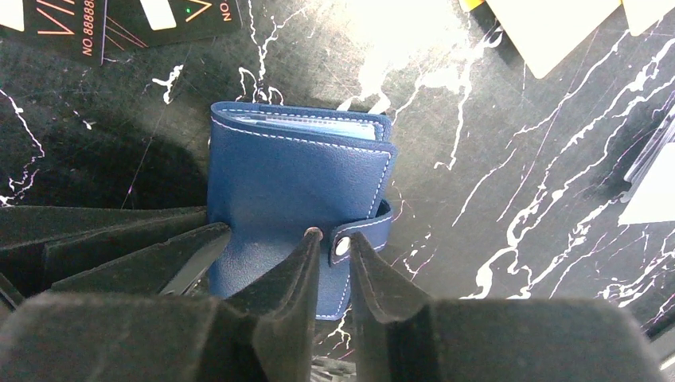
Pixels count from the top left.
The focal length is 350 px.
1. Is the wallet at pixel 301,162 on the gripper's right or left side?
left
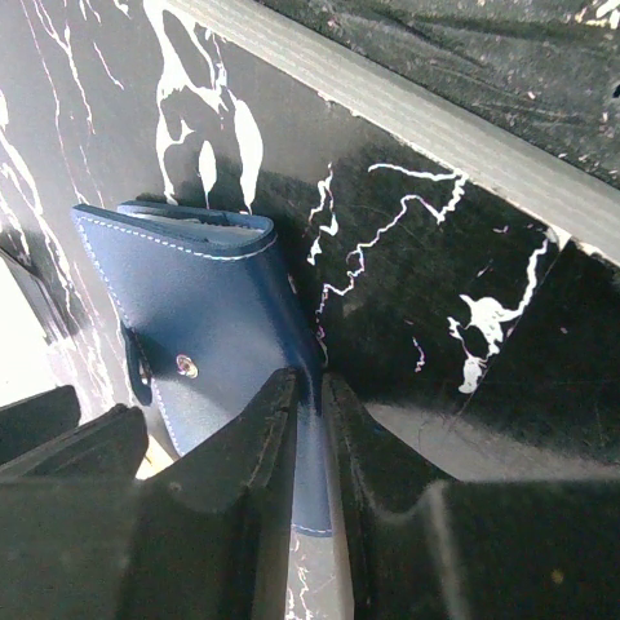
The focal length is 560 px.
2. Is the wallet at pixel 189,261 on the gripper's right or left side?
left
